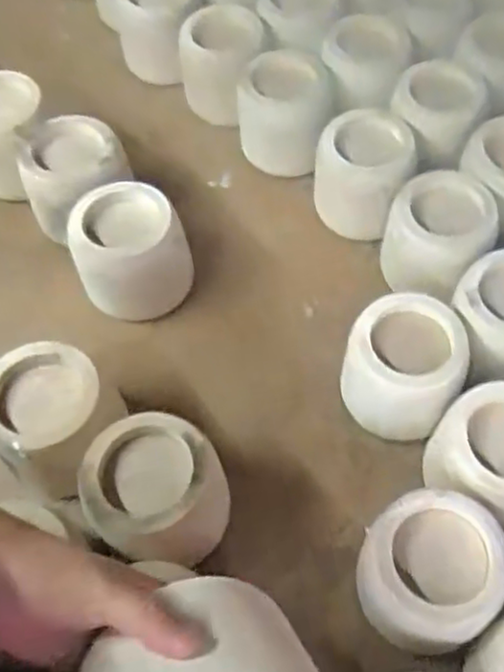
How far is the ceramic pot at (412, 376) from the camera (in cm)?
76.5
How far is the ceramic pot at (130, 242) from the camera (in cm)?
84.7
